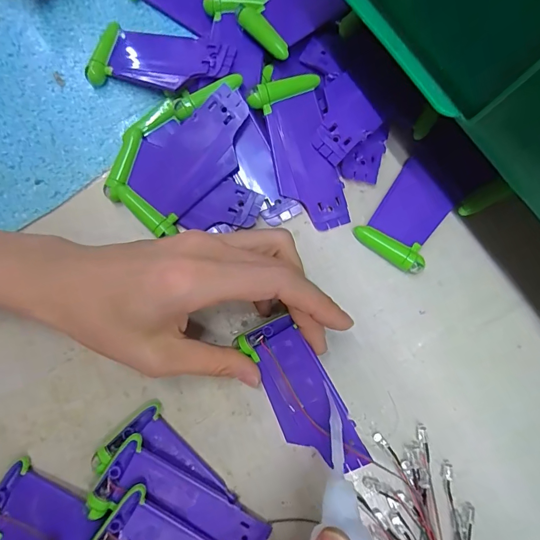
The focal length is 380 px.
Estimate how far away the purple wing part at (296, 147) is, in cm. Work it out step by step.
Opposite edges: (285, 78), (318, 230)
Physical size ~ 9.2 cm
Size in the image = sqrt((318 - 285)**2 + (230 - 78)**2) = 156 px
Depth = focal length * physical size / size in the image = 380 * 9.2 / 156 = 22.4 cm
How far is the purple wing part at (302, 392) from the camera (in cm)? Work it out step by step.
Opposite edges: (265, 321), (348, 472)
Physical size ~ 9.5 cm
Size in the image = sqrt((348 - 265)**2 + (472 - 321)**2) = 172 px
Depth = focal length * physical size / size in the image = 380 * 9.5 / 172 = 21.0 cm
